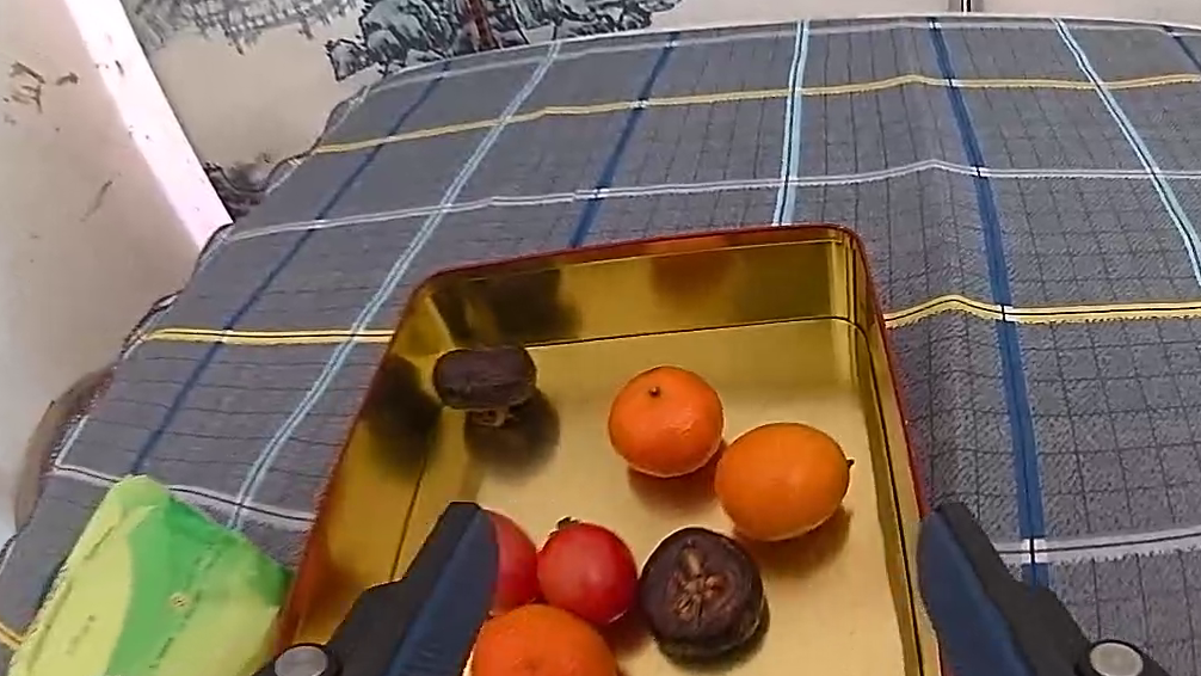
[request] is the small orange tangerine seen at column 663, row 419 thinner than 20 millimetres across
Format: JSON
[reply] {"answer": false}
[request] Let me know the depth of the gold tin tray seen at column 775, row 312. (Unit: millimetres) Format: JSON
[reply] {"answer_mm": 297}
